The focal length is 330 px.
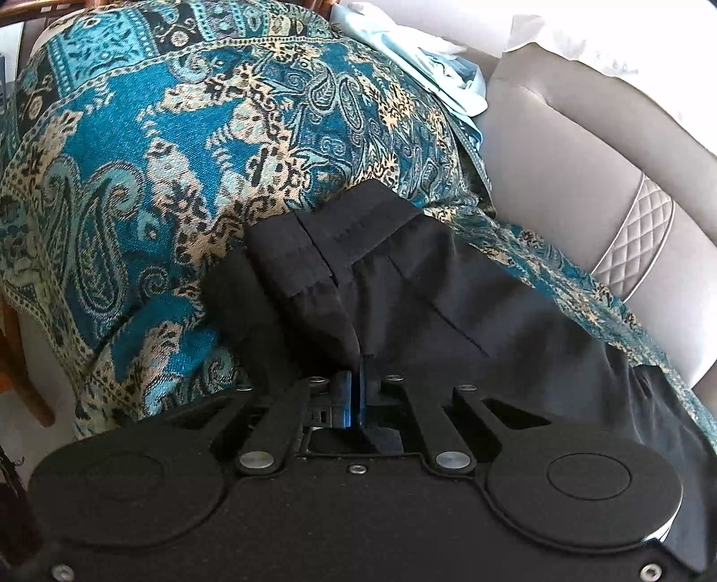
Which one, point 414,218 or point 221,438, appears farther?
point 414,218

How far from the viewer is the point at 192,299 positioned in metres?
0.162

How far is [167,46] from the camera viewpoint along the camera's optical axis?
14.3cm

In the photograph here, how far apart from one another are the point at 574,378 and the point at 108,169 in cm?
30.3

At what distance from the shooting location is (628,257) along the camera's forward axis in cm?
41.1

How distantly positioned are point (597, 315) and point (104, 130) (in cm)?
50.0

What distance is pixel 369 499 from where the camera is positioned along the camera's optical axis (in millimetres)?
49

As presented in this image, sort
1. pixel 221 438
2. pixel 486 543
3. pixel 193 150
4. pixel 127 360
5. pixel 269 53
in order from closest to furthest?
pixel 486 543 → pixel 221 438 → pixel 127 360 → pixel 193 150 → pixel 269 53

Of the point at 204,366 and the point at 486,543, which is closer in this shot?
the point at 486,543

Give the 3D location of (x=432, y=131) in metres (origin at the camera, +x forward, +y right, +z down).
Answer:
(0.403, 0.100, -0.200)

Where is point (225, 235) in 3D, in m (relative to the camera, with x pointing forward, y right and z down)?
(0.188, -0.079, -0.028)

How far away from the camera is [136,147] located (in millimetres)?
134

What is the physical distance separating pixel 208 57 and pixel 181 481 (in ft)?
0.734

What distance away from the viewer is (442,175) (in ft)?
1.287

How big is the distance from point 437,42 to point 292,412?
0.784m

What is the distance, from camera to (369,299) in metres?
0.193

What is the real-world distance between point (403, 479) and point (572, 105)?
0.657 metres

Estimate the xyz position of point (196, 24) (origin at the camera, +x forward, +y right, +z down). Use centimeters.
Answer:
(15.4, -10.8, -17.3)

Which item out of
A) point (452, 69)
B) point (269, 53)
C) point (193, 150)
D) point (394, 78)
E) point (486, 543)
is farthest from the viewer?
point (452, 69)

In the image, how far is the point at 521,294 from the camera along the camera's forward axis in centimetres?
22.7

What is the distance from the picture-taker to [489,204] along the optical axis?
0.510m

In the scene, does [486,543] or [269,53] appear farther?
[269,53]

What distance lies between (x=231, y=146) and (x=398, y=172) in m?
0.193
